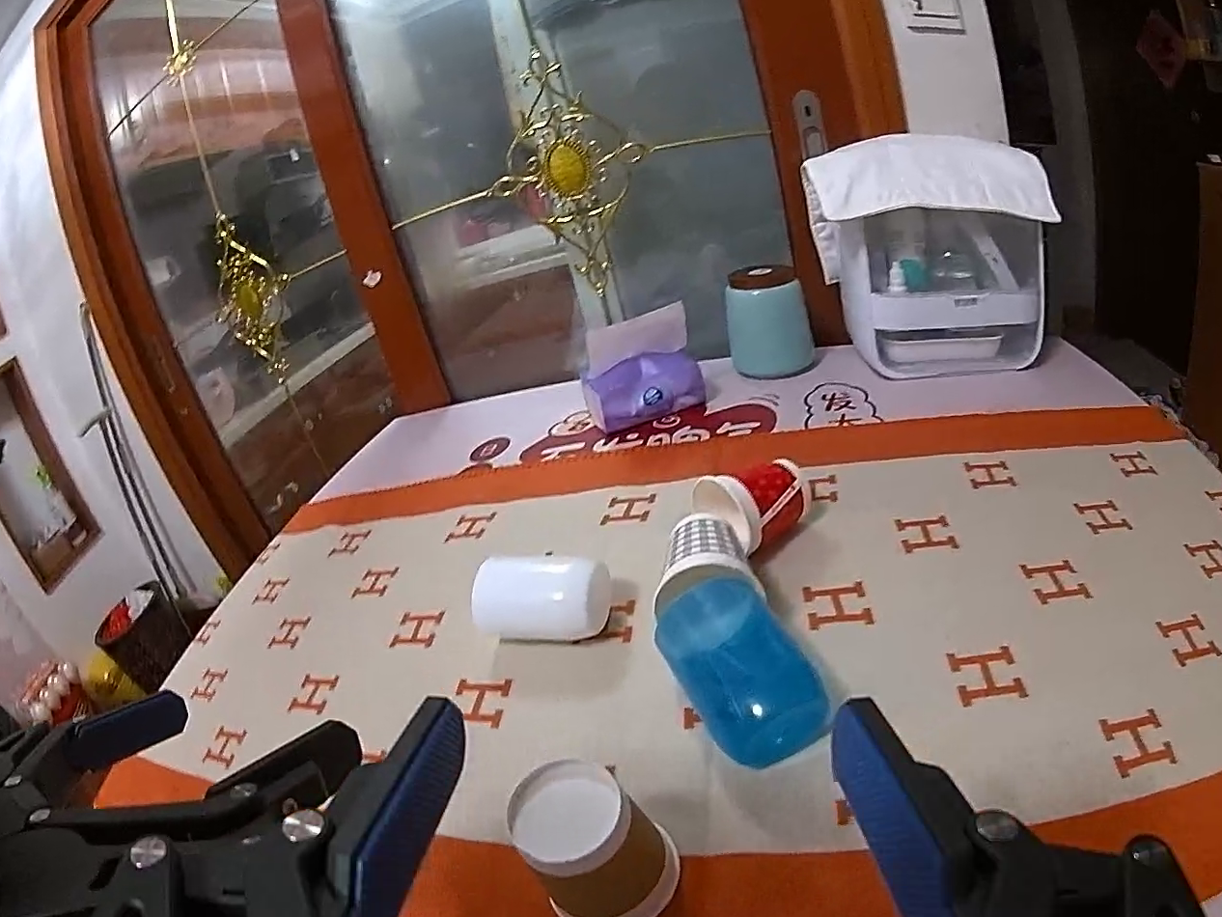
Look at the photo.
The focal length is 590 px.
<question>How far from the camera would you say the red paper cup located at <761, 503> is? Report lengths in cm. Number only.</question>
<answer>43.7</answer>
<question>Which of these two is further from the camera: the brown paper cup located at <605, 864>, the white cup located at <525, 598>?</question>
<answer>white cup</answer>
<question>How long is the white cup located at <525, 598> please? Report lengths in cm. Number only.</question>
<answer>10.4</answer>
<question>Looking at the white cup located at <525, 598>, how wide is it? Report lengths in cm. Number only.</question>
<answer>6.1</answer>
<question>What's the distance from my viewpoint to the teal canister? Report lengths in cm. Number only.</question>
<answer>68.6</answer>
